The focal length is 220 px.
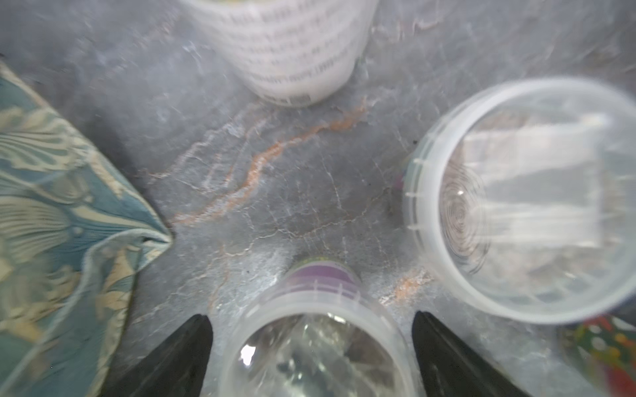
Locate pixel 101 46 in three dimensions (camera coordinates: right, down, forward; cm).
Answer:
(-13.4, -9.0, 14.2)

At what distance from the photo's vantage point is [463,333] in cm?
13.3

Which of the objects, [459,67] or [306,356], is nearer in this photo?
[306,356]

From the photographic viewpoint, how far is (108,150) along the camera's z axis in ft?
0.48

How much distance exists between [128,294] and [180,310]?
3.3cm

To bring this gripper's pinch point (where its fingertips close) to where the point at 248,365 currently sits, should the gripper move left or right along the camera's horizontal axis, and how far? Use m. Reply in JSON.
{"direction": "left", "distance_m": 0.023}

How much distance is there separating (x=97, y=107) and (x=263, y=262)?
0.14m

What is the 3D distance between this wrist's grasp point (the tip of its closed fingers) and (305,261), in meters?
0.05

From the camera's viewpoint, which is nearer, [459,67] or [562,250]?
[562,250]

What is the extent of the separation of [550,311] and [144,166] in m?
0.20

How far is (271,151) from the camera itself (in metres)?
0.14

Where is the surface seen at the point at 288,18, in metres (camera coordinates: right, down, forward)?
(-0.006, -0.047, 0.062)

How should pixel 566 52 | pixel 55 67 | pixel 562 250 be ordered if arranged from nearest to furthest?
1. pixel 562 250
2. pixel 566 52
3. pixel 55 67

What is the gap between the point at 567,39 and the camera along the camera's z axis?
120 millimetres

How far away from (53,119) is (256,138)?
11.2 centimetres

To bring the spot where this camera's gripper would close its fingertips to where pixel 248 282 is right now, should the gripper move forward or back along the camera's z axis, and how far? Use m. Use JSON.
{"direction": "forward", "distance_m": 0.047}

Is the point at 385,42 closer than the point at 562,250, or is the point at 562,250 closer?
the point at 562,250

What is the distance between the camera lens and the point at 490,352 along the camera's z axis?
132 mm

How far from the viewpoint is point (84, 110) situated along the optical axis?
14.5cm

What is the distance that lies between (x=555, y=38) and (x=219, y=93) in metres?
0.19

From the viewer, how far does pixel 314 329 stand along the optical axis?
7.7 centimetres

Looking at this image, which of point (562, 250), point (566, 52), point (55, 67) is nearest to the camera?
point (562, 250)

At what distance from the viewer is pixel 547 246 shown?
6.8 cm

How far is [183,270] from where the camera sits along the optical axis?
0.15 meters

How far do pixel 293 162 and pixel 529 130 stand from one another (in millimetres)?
103

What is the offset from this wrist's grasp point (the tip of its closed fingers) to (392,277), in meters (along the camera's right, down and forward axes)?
(0.049, -0.005, 0.039)

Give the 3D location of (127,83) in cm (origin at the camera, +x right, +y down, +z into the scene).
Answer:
(-11.8, -6.8, 14.2)
